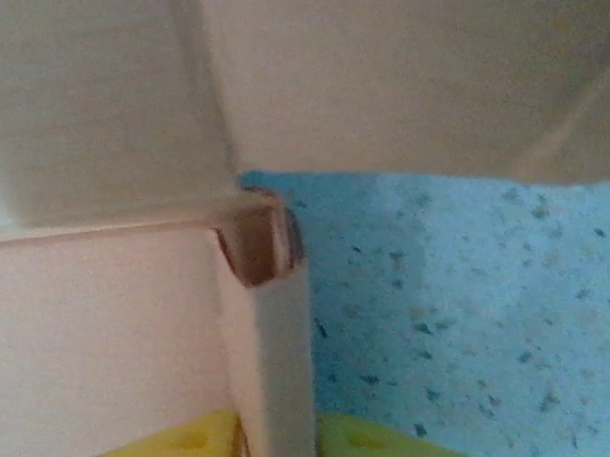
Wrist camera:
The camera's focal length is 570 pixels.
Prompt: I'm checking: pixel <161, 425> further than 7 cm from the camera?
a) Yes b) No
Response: a

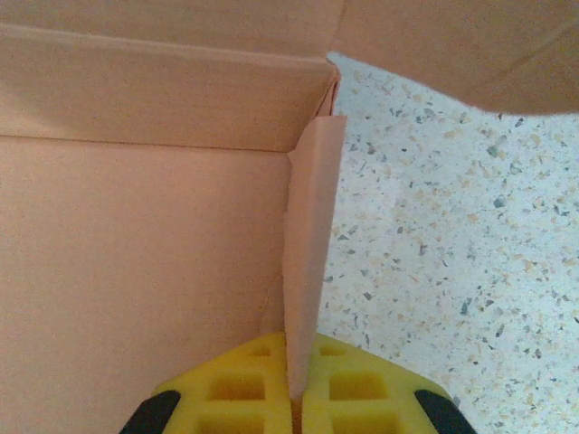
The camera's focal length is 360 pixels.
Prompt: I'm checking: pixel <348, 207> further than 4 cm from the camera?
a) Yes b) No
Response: a

